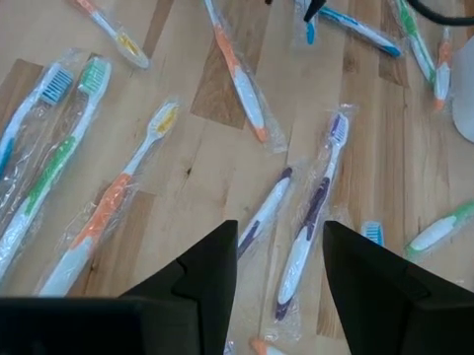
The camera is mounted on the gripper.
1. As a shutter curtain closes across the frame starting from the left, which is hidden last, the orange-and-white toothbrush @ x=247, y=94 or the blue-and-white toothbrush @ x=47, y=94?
The orange-and-white toothbrush.
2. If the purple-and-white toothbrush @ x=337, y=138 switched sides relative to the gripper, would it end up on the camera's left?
Yes.
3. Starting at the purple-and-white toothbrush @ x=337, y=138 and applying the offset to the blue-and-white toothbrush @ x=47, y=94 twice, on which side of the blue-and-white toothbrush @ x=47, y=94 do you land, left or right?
Left.
